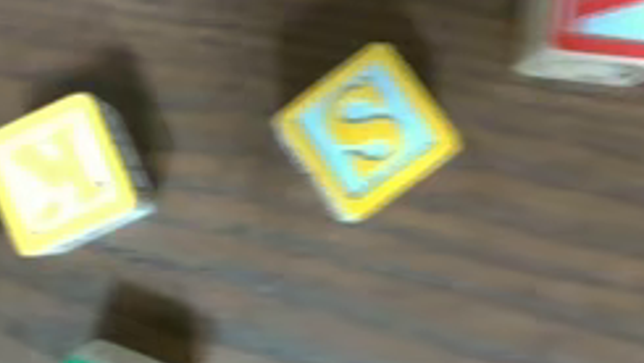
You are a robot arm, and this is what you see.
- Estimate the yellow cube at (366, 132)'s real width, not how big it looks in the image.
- It's about 0.032 meters across.
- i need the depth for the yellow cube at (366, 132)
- About 0.191 meters.
